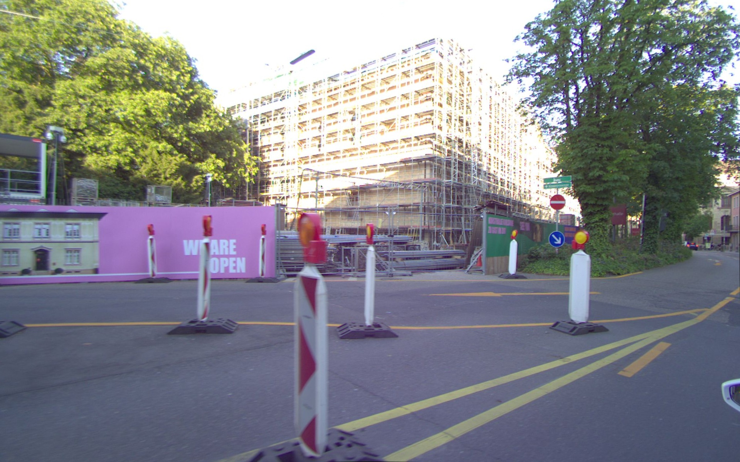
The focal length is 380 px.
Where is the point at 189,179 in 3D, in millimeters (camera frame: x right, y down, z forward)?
(-16847, -4832, 34955)

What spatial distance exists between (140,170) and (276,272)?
26.2m

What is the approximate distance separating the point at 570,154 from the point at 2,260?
771 inches

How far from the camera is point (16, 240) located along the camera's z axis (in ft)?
32.0

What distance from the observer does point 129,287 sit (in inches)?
334

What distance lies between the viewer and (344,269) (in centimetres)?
1341

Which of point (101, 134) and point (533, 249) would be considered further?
point (101, 134)

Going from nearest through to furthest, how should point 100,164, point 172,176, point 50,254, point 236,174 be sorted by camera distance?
point 50,254 → point 100,164 → point 172,176 → point 236,174

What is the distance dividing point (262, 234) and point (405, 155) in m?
26.0

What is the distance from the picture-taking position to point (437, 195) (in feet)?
121

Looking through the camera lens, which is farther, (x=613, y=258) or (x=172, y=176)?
(x=172, y=176)

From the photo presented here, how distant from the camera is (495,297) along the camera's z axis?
8.37 m

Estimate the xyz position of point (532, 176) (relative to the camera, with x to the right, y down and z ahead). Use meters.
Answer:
(24.40, -8.50, 58.10)

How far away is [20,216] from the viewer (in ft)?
32.1

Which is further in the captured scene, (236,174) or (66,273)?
(236,174)

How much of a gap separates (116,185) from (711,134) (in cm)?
4208

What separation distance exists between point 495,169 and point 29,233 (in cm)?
4787

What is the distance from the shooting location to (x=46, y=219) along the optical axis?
9937mm

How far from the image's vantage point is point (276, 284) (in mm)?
9221

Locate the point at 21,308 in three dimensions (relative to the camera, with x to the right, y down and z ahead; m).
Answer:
(-5.55, 1.14, 6.00)

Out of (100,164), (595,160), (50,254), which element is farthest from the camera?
(100,164)

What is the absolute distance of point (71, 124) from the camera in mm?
27114

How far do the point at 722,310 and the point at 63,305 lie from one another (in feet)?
40.3
